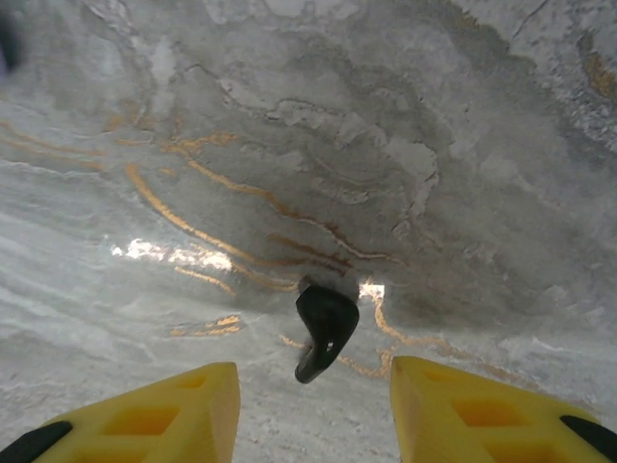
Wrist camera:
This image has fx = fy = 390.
> the depth at the spot at pixel (x=248, y=427)? Give it in metres. Answer in a sentence.
The z-distance from the camera to the spot at pixel (x=248, y=427) is 0.128 m.
> Estimate how far from the lens the spot at pixel (x=420, y=380) is. Give it in metres. Answer in a sentence.
The range from the camera to the spot at pixel (x=420, y=380) is 0.077 m.
> nearer the camera? the spot at pixel (x=51, y=94) or the spot at pixel (x=107, y=396)
Answer in a sentence.
Of the spot at pixel (x=51, y=94) and the spot at pixel (x=107, y=396), nearest the camera position is the spot at pixel (x=51, y=94).
> So how far away from us is the spot at pixel (x=456, y=345) in this picture? Give it in metres. Answer in a sentence.
The distance from the camera to the spot at pixel (x=456, y=345) is 0.107 m.
